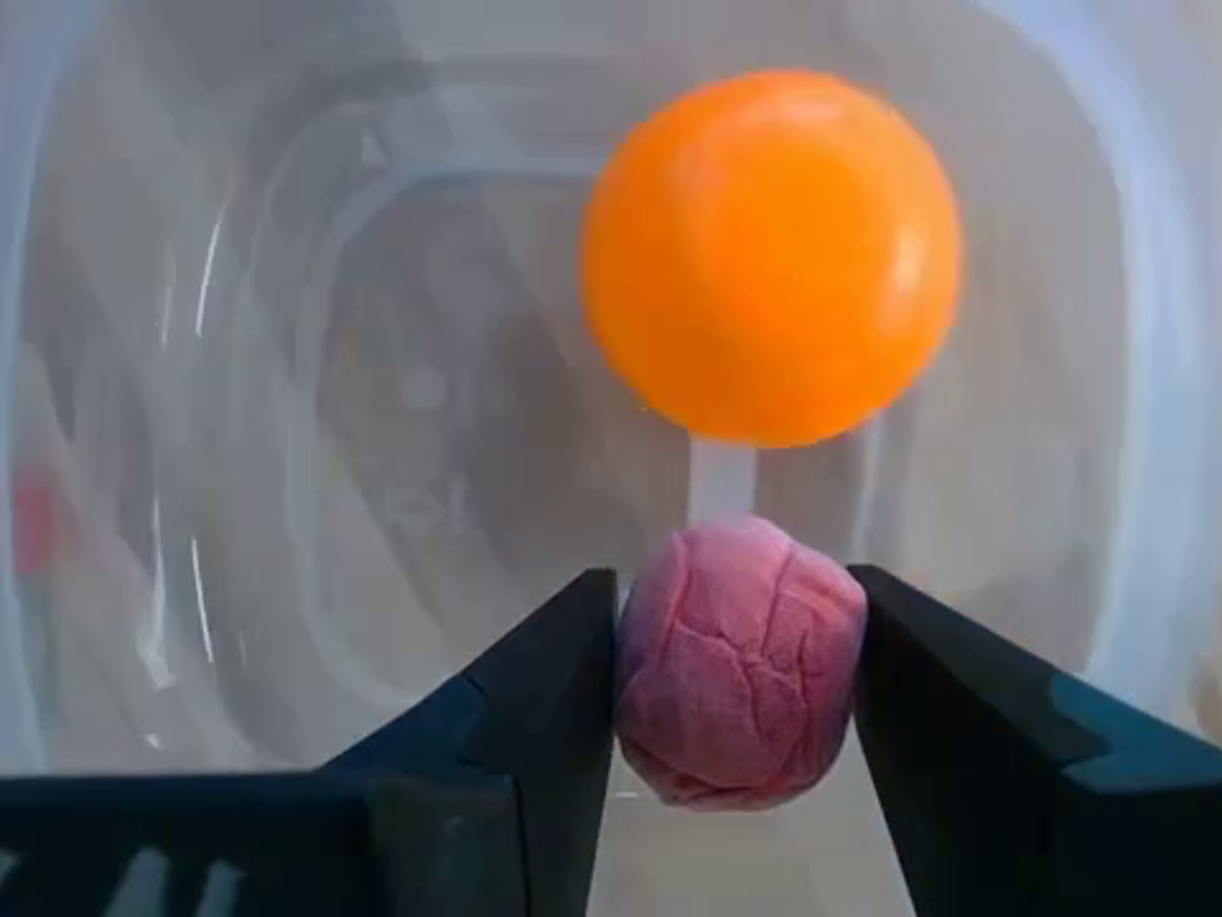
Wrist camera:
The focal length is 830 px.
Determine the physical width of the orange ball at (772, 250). Edge to edge, the orange ball at (772, 250) spans 51 mm.
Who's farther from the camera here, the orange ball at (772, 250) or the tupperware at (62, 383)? Between the tupperware at (62, 383) and the orange ball at (772, 250), the one that lies farther from the camera is the tupperware.
